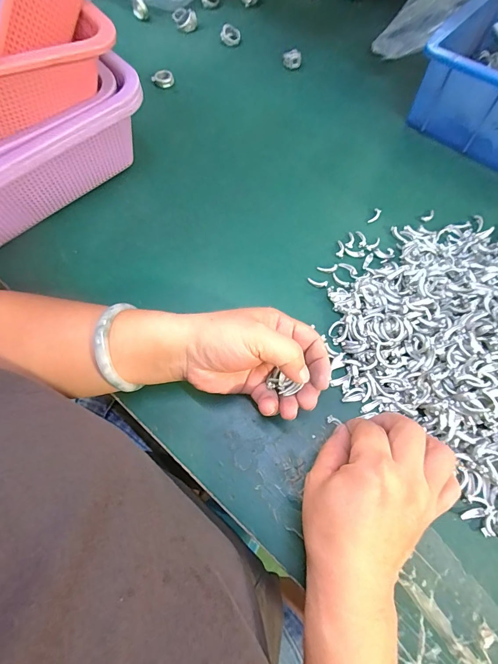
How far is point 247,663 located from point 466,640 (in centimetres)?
16.3

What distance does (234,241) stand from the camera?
1.187 feet

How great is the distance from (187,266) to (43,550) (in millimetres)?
262

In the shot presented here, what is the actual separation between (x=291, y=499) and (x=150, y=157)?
387 millimetres

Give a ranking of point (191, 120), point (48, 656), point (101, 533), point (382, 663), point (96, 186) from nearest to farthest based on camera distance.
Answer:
1. point (48, 656)
2. point (101, 533)
3. point (382, 663)
4. point (96, 186)
5. point (191, 120)

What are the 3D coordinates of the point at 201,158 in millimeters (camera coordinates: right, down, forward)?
(-56, -207, 406)

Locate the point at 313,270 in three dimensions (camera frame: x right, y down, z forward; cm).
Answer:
(6.5, -6.1, 33.9)

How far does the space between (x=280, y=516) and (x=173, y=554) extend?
97 millimetres

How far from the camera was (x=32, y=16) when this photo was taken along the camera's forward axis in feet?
0.828

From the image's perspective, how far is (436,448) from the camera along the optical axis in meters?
0.225

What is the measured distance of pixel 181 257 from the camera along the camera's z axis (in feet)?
1.152

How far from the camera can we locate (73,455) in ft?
0.574

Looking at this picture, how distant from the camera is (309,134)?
424mm

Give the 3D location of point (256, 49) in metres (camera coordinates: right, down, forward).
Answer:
(0.011, -0.411, 0.495)

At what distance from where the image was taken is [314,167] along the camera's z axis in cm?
40.2

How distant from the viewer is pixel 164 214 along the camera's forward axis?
36.8 centimetres

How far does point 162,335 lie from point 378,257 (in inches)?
9.03

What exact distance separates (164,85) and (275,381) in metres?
0.437

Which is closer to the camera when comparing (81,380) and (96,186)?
(81,380)

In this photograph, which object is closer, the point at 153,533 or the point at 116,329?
the point at 153,533

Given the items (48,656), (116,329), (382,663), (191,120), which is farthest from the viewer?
(191,120)

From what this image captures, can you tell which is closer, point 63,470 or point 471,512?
point 63,470

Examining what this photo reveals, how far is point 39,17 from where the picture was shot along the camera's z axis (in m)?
0.258
